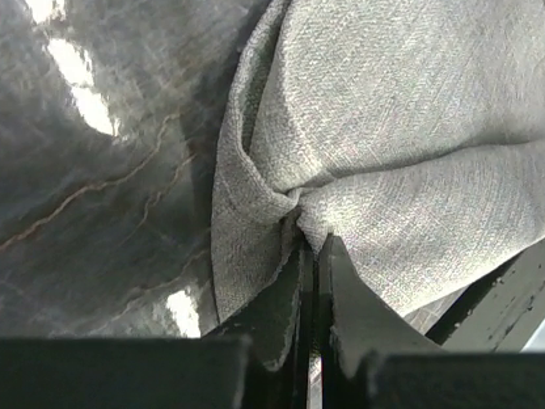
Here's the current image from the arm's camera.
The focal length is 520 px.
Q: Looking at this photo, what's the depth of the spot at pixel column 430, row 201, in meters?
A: That's 0.167 m.
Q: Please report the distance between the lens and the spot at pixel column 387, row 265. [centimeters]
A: I'd estimate 16.2 cm.
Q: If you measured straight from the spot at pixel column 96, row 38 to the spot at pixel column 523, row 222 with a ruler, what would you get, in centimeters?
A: Around 16.2 cm, point to point.
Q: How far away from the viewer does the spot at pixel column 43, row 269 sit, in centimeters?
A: That's 10.8 cm.
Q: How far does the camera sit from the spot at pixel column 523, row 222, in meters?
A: The spot at pixel column 523, row 222 sits about 0.188 m away.
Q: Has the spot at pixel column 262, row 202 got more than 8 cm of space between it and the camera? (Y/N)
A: Y
